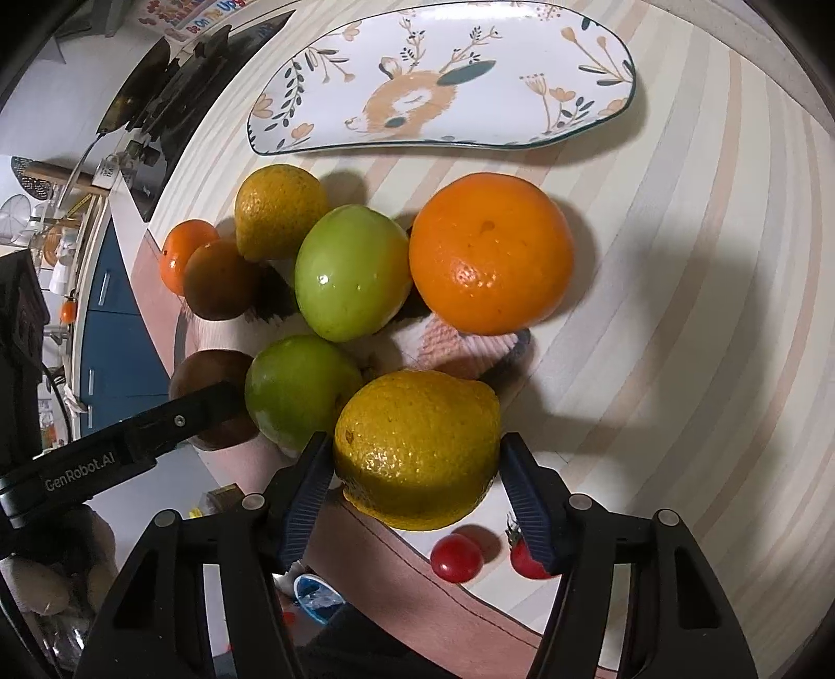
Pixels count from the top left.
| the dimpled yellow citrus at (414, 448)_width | 5.4cm. |
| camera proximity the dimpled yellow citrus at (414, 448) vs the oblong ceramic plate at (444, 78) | The dimpled yellow citrus. |
